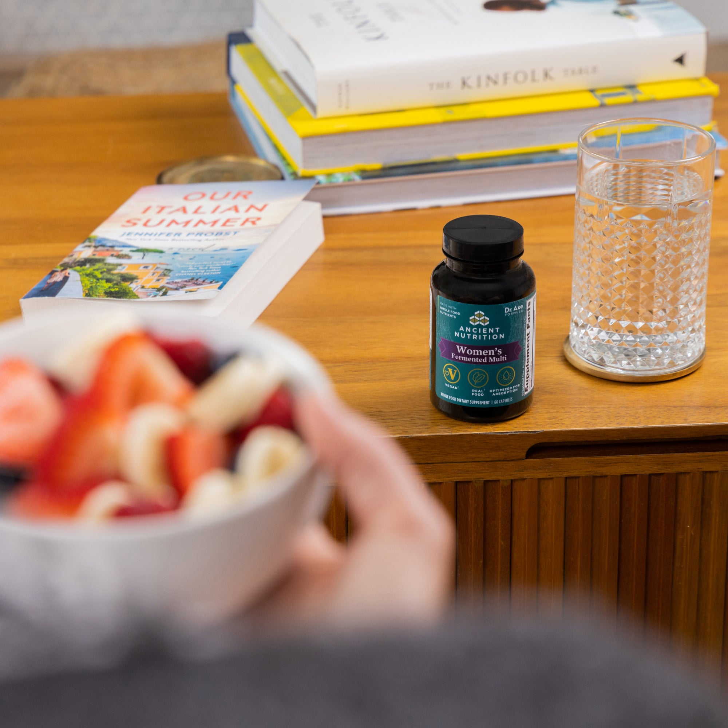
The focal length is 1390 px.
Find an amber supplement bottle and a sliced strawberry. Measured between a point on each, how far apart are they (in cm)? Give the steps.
Amber supplement bottle: at (482, 321), depth ~ 72.5 cm
Sliced strawberry: at (82, 447), depth ~ 51.7 cm
Gap in the image plane ~ 17.4 cm
Depth gap = 72.5 - 51.7 = 20.8 cm
Distance = sqrt(gap in the image plane**2 + depth gap**2) = sqrt(17.4**2 + 20.8**2) = 27.1 cm
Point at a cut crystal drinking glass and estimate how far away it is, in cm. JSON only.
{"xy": [641, 245], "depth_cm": 78.1}
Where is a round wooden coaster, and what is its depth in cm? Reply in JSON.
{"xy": [623, 375], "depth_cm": 78.5}
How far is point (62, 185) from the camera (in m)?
1.07
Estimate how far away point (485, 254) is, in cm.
71.2
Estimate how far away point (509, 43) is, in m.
1.01
